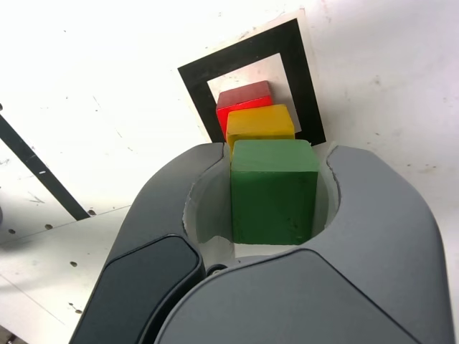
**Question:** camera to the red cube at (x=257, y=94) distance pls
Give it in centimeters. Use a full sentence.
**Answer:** The distance between the camera and the red cube at (x=257, y=94) comes out to 20.3 centimetres.

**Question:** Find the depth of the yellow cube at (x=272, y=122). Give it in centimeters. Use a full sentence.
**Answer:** Seen from the camera, the yellow cube at (x=272, y=122) lies at a depth of 17.3 centimetres.

